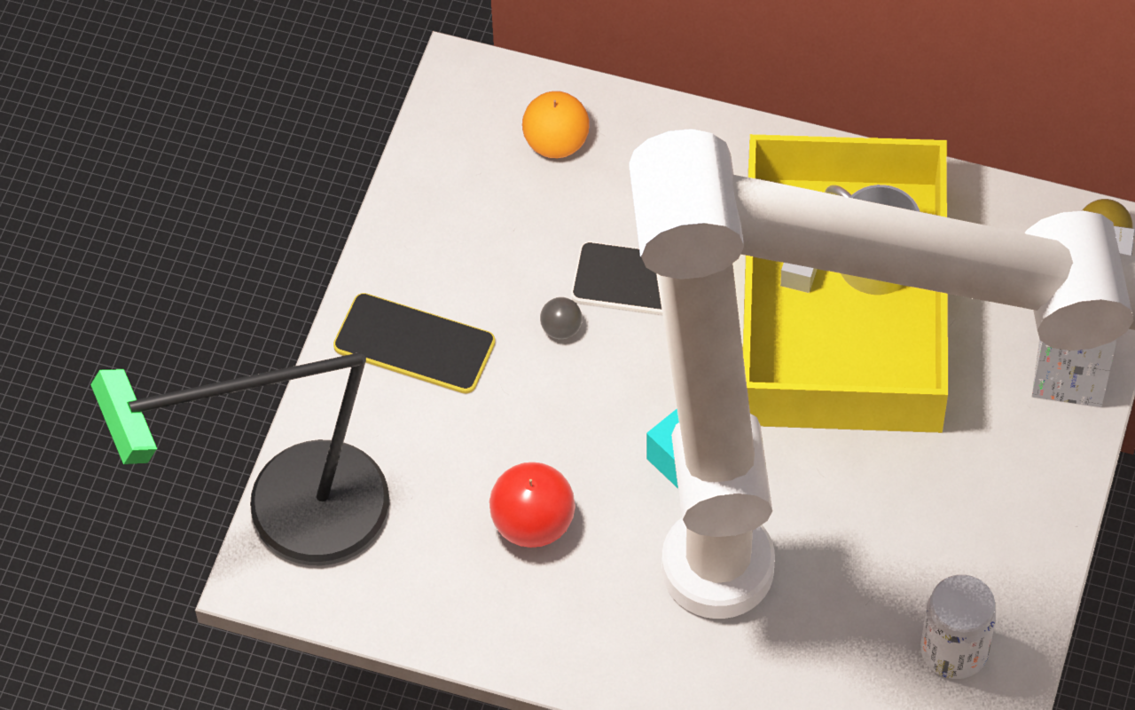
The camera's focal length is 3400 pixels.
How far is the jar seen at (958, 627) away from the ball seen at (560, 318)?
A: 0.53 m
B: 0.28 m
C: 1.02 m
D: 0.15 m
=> A
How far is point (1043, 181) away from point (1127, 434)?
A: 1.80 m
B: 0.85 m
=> B
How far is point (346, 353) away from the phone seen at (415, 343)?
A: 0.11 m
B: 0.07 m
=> B
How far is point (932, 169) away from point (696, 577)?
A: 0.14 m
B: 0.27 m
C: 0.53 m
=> C
